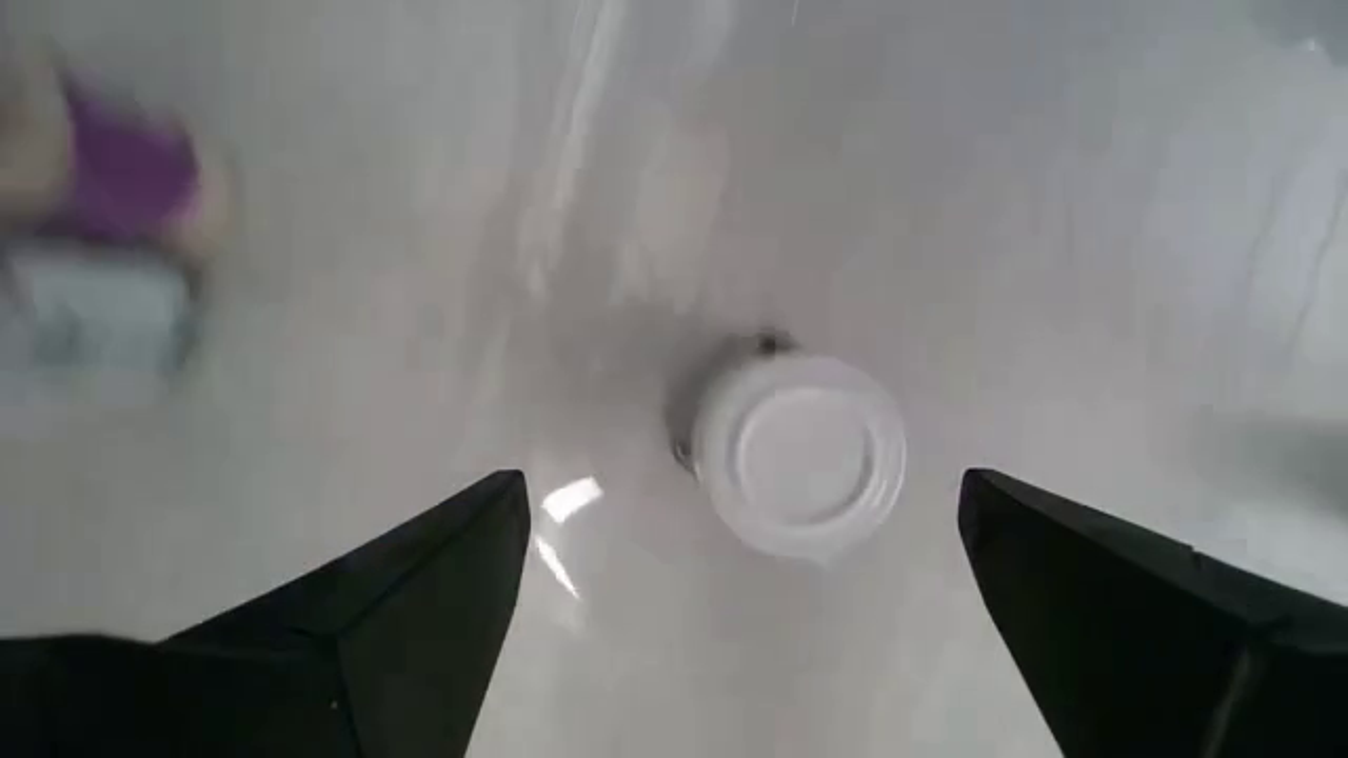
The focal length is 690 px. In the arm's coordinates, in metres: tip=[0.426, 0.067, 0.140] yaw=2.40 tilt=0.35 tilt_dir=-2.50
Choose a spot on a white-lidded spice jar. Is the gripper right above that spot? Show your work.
White-lidded spice jar: pixel (801, 451)
Where the gripper would land: (725, 463)
Gap right in the picture ≈ 0.016 m
Gap up in the picture ≈ 0.003 m
Picture right, in the arm's axes = (cos(yaw), sin(yaw)) = (cos(2.40), sin(2.40)) = (-0.737, 0.675)
Picture up, in the arm's axes = (-sin(yaw), cos(yaw)) = (-0.675, -0.737)
Move = gap right × picture right + gap up × picture up = 0.016 × (-0.737, 0.675) + 0.003 × (-0.675, -0.737) = (-0.014, 0.009) m
Target = tip + move = (0.426, 0.067) + (-0.014, 0.009) = (0.412, 0.076) m
Length of the move = √((-0.014)² + 0.009²) = 0.017 m
Lined up (within 0.02 m)? 0.017 < 0.02, so yes
